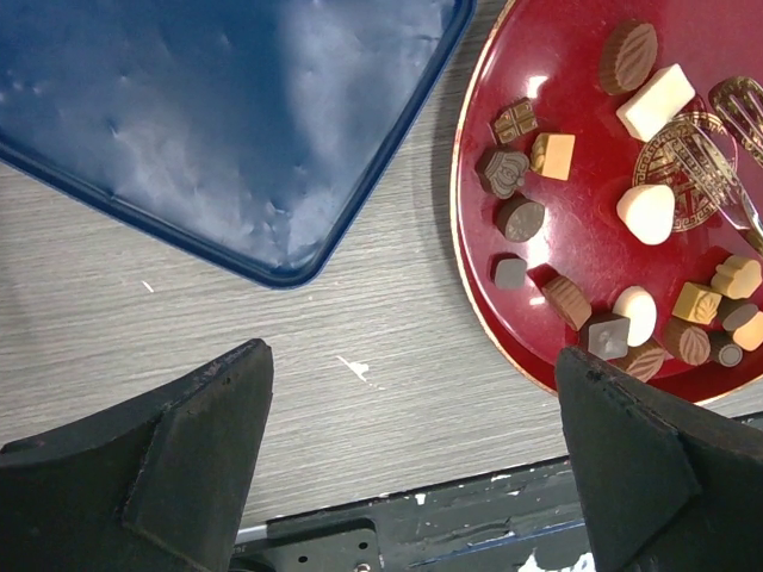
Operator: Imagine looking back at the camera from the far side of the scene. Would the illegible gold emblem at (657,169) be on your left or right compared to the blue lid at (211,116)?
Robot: Left.
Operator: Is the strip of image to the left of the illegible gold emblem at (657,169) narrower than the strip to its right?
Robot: No.
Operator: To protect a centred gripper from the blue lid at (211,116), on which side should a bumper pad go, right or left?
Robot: Left.
